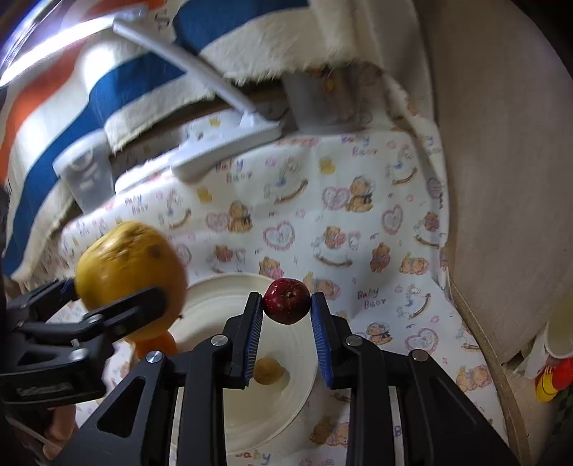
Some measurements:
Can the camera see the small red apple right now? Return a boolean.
true
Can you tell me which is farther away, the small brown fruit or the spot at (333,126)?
the spot at (333,126)
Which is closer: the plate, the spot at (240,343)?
the spot at (240,343)
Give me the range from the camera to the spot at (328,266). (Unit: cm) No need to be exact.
24cm
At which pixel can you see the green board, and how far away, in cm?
not visible
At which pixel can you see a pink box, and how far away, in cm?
no pink box visible
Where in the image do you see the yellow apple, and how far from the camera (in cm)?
(129,272), 10cm
